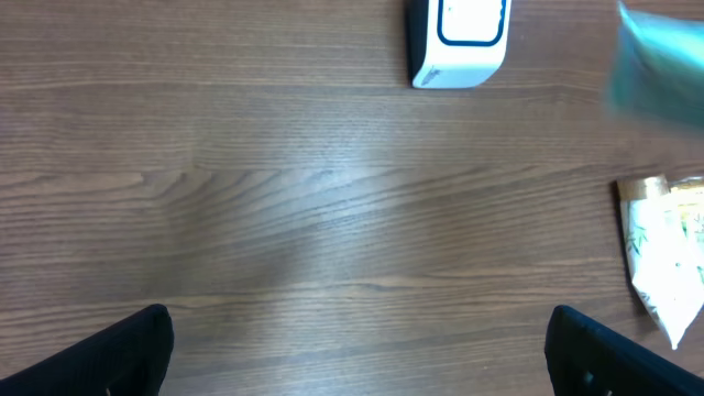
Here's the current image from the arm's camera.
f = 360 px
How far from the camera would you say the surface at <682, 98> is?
Approximately 50 cm

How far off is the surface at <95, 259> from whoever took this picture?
Approximately 34 cm

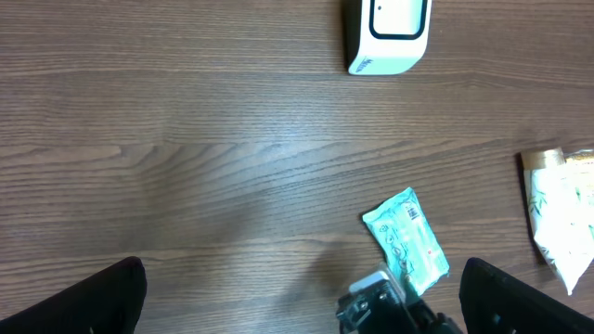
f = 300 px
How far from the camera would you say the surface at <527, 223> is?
Approximately 46 cm

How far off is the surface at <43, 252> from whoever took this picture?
Approximately 33 cm

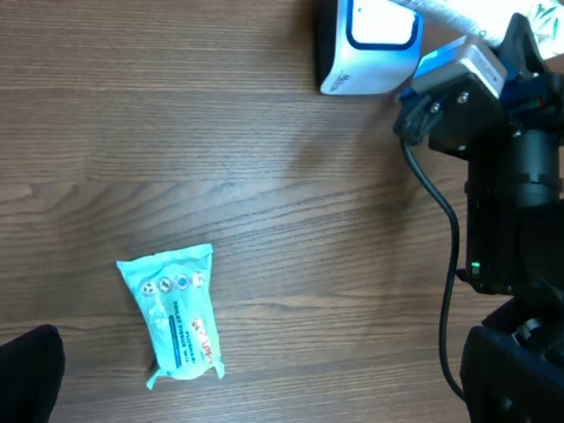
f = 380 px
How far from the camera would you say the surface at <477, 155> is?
Approximately 30 cm

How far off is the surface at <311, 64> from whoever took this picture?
Approximately 41 cm

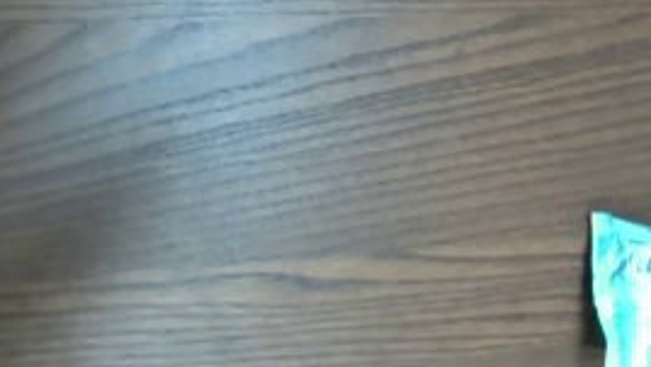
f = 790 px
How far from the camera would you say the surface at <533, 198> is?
Approximately 44 cm

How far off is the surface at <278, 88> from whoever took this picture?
Approximately 39 cm

